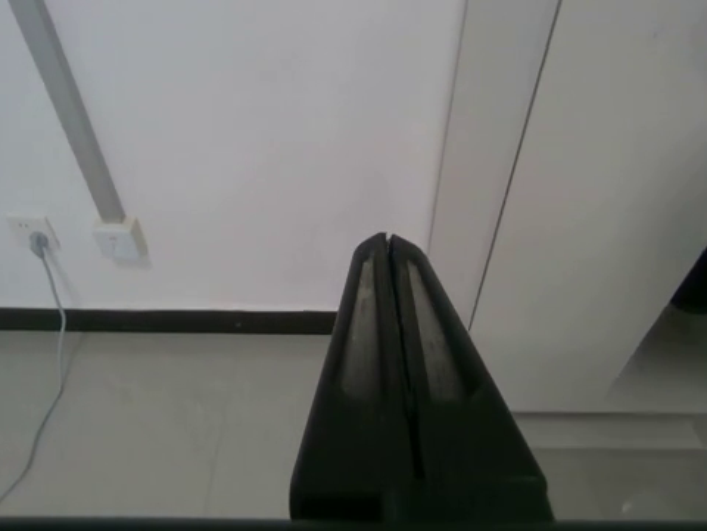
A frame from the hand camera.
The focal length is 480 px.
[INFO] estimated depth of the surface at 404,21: 72 centimetres.
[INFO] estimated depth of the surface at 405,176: 90 centimetres.
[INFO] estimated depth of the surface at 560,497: 94 centimetres.
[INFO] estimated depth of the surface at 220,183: 90 centimetres.
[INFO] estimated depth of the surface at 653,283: 66 centimetres.
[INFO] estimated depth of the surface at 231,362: 112 centimetres.
